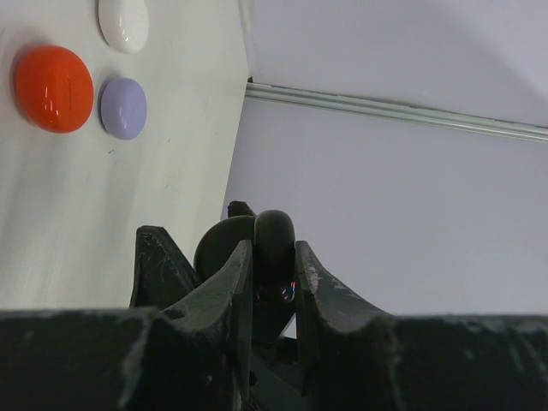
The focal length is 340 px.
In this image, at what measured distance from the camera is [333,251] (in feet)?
2.69

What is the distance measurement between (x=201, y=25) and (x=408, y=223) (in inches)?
25.03

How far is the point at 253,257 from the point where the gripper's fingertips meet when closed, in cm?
1.9

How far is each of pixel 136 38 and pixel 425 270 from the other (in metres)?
0.77

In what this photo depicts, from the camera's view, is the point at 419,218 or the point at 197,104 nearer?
the point at 197,104

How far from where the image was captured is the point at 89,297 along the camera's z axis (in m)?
0.28

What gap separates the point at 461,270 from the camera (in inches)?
31.48

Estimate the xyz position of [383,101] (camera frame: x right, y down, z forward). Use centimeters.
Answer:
(27.0, -26.9, 86.7)

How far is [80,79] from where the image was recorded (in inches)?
7.90

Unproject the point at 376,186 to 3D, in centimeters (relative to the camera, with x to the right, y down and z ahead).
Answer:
(24.5, -4.7, 84.4)

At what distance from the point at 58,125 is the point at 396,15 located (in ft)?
1.96

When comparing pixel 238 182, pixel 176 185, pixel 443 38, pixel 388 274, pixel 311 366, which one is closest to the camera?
pixel 311 366

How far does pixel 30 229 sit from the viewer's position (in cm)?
20.5

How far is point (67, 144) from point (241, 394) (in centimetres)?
22.4

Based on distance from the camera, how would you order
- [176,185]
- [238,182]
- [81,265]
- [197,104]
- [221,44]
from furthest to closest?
[238,182] > [221,44] > [197,104] > [176,185] > [81,265]

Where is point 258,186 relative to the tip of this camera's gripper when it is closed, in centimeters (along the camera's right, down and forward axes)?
(-5.2, -6.6, 70.5)

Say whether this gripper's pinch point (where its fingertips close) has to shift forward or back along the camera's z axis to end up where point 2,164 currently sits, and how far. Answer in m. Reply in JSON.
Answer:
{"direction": "forward", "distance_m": 0.029}

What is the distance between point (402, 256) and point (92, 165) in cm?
72.6

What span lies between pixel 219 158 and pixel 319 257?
1.125 feet

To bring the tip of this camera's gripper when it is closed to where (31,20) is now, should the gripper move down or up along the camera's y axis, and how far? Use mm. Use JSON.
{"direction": "up", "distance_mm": 121}

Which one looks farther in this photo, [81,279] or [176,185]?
[176,185]

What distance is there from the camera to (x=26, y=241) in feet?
0.67

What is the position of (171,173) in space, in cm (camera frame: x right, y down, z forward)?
(-13.8, -4.0, 42.9)

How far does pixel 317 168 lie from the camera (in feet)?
2.82

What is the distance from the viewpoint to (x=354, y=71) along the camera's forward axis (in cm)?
77.5

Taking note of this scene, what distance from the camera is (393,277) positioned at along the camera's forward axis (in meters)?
0.80

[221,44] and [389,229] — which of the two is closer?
[221,44]
